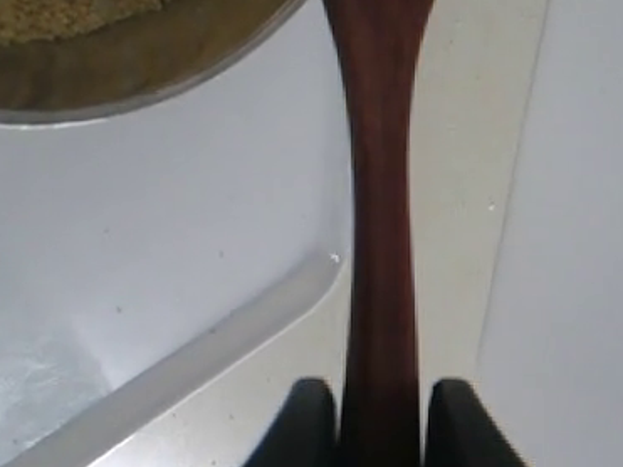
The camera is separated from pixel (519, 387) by 65.3 cm.
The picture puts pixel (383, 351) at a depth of 10.3 cm.
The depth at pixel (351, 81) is 11.2 cm.
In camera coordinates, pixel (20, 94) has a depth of 16.3 cm.
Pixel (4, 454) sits 32.3 cm from the camera.
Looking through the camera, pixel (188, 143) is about 29.3 cm away.
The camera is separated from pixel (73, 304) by 30.1 cm.
